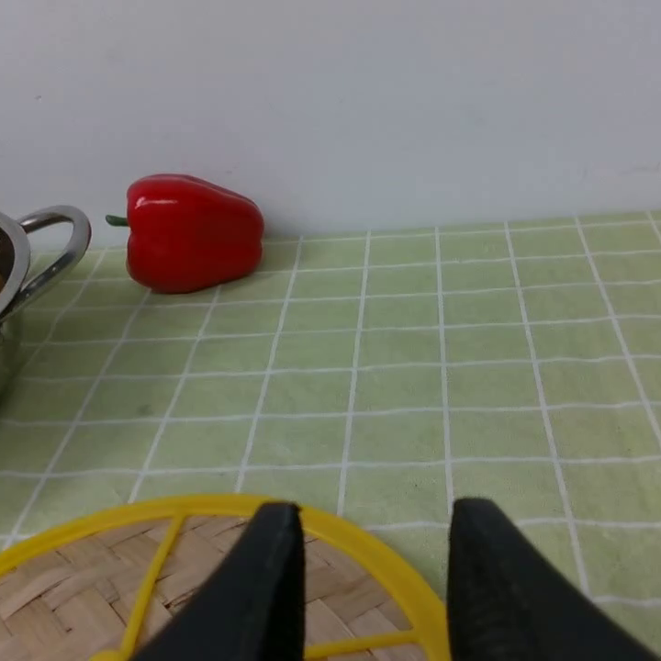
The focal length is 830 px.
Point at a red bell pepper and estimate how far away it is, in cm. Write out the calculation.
Position in the image: (195, 223)
Endpoints: (126, 247), (257, 208)
Size in pixels = sqrt((257 - 126)**2 + (247 - 208)**2) = 137 px
Actual size ~ 8.5 cm
Depth = focal length * actual size / size in pixels = 830 * 8.5 / 137 = 51.5 cm
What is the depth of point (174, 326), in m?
0.467
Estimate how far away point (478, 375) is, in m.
0.389
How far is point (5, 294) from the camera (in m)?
0.364
